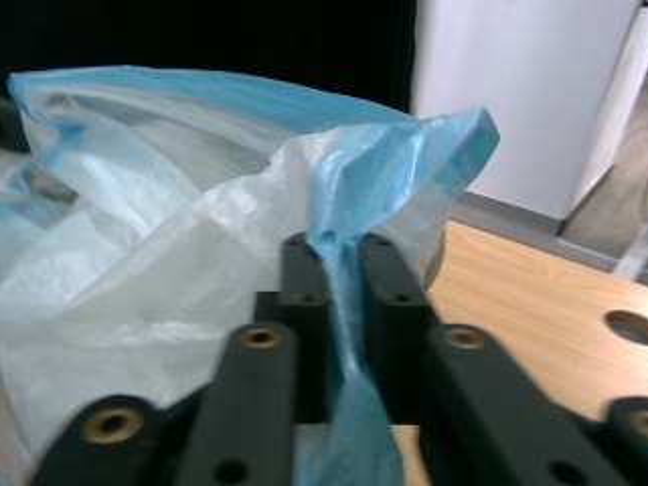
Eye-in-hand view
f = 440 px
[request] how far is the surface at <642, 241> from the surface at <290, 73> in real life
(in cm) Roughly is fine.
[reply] 143 cm
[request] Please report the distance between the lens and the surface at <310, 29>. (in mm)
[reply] 1476 mm
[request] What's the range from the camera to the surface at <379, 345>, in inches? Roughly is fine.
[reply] 3 in
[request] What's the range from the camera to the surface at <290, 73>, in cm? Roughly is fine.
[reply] 153 cm
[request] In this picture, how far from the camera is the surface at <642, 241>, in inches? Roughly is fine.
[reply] 67 in
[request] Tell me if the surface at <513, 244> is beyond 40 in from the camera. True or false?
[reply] false
